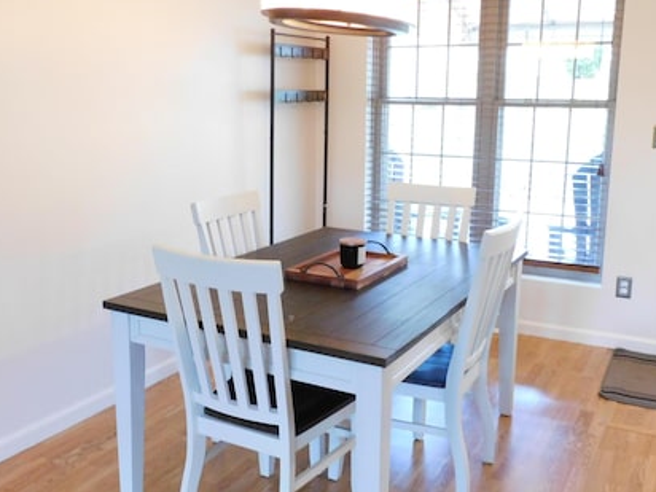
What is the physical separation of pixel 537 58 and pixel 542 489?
2.45 metres

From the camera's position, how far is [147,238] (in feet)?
11.3

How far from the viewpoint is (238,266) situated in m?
1.88

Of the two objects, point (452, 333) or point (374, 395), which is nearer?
point (374, 395)

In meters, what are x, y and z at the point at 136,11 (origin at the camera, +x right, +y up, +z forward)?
(-0.84, 1.02, 3.22)

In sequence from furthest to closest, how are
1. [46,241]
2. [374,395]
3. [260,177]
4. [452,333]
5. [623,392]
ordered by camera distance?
[260,177]
[623,392]
[46,241]
[452,333]
[374,395]

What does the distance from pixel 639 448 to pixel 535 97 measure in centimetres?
203

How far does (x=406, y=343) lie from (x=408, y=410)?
4.61 ft

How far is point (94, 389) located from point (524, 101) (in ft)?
9.07

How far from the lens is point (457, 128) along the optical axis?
4447mm

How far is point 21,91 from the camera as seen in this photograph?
273 centimetres

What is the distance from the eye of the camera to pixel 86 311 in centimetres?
317

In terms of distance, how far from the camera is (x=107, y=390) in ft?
10.9

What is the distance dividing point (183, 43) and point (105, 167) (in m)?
0.78

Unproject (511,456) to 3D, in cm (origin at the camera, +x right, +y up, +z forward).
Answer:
(72, -83, 293)

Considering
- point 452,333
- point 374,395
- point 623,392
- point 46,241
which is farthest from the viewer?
point 623,392

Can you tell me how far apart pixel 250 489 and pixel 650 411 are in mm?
1861

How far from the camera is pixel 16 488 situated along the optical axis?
8.70 feet

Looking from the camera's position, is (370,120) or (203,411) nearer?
(203,411)

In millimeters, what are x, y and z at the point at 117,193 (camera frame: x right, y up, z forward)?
(-921, 229, 3228)

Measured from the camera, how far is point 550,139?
4211 mm

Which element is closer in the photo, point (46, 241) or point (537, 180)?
point (46, 241)

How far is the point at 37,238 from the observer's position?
2865mm
